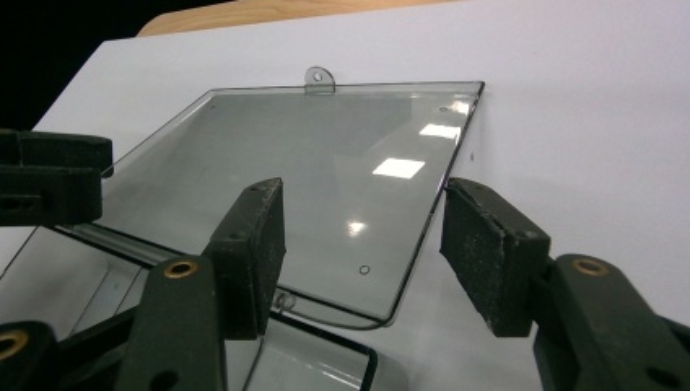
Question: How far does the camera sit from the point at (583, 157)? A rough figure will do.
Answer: 13 centimeters

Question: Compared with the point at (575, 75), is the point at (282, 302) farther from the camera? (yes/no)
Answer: No

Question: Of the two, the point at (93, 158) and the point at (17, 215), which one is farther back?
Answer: The point at (93, 158)

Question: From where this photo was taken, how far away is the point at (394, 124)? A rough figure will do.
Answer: 18 centimeters

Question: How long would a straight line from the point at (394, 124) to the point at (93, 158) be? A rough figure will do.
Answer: 17 centimeters

